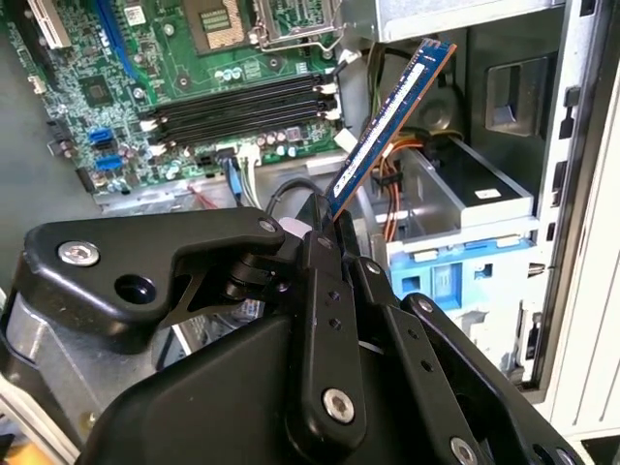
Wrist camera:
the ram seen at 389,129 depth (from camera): 13.7 centimetres.
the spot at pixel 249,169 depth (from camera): 31.5 centimetres.
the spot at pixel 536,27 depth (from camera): 20.7 centimetres.
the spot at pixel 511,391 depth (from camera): 8.8 centimetres.
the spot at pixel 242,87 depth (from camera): 31.1 centimetres.
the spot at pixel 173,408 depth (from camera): 5.8 centimetres.
